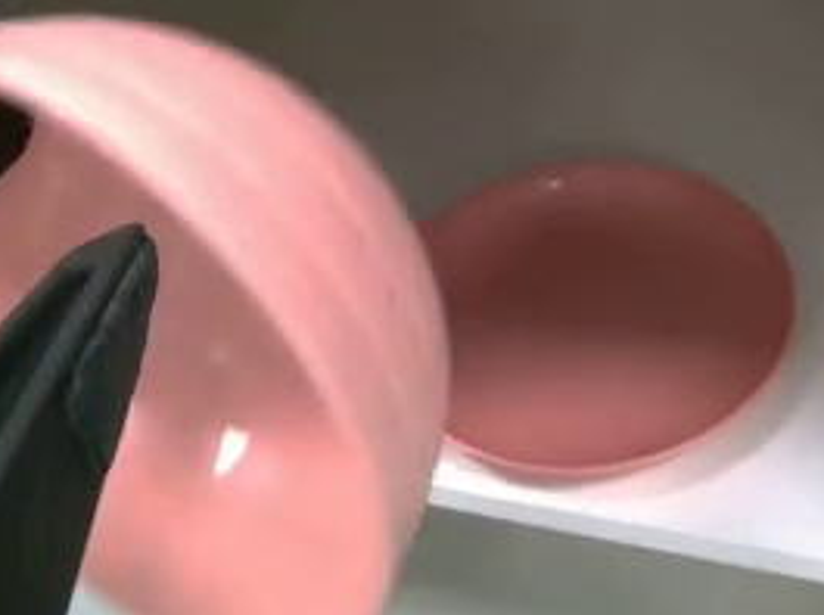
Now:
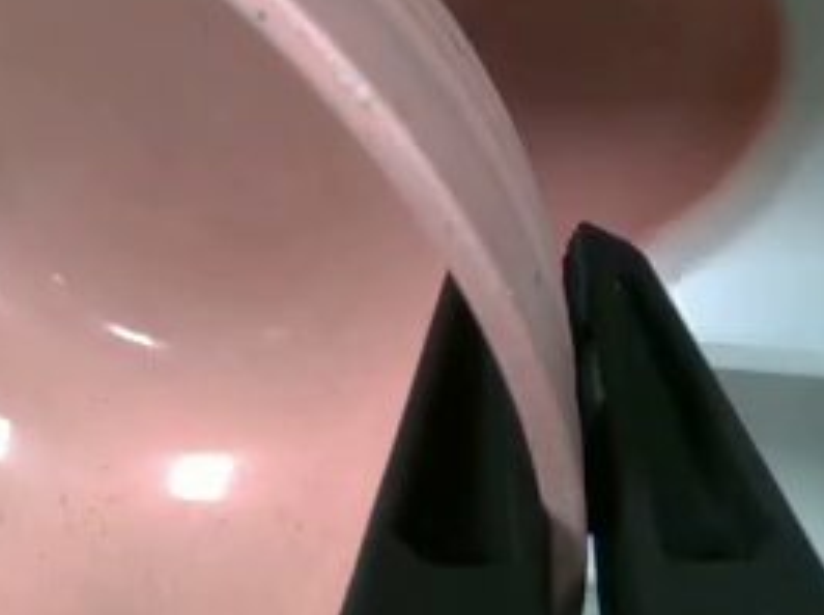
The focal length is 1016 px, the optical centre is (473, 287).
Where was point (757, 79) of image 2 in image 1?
[774, 334]
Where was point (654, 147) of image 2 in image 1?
[689, 377]
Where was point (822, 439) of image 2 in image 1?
out of view
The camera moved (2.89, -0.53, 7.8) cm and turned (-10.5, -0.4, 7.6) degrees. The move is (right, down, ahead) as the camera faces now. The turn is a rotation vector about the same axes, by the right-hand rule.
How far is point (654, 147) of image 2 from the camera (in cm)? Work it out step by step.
In image 1: (689, 377)
Lens distortion: small
Corrected for the turn = (689, 377) rotated by (10.5, 0.4, -7.6) degrees = (695, 161)
Shift in x = 695 - 654 = 41 px
Pixels from centre = 695 - 473 = 222 px
Depth = (focal length * move right - pixels from centre * move ahead) / shift = (1016 * 2.89 - 222 * 7.8) / 41 = (2936.24 - 1731.6) / 41 = 1204.64 / 41 = 29.4 cm
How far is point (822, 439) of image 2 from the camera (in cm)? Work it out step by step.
In image 1: out of view, so can't triangulate
Estimated depth ~ 51.7 cm
